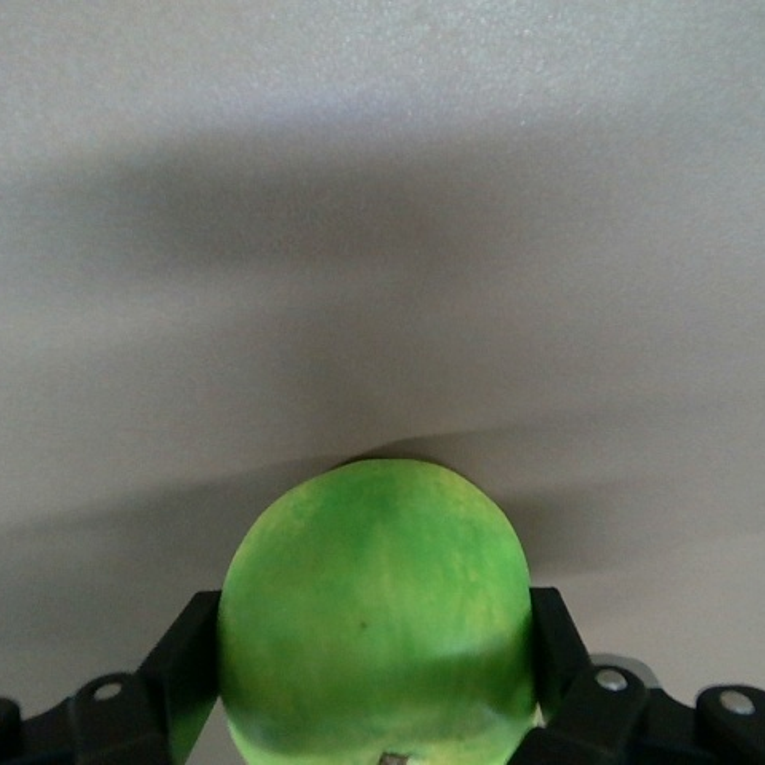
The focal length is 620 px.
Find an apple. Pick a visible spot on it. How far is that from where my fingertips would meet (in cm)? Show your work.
Where the fingertips would meet: pixel (377, 609), depth ≈ 16.4 cm
Apple: pixel (373, 625), depth ≈ 12.0 cm
Forward = object depth − fingertip depth = 12.0 − 16.4 = -4.4 cm
Right of the fingertips ≈ 0.2 cm
Down from the fingertips ≈ -1.3 cm
Distance = √(forward² + right² + down²) = √((-4.4)² + 0.2² + (-1.3)²) = 4.6 cm
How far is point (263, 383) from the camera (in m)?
0.16
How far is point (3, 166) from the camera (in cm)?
13.7
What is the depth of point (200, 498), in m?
0.18
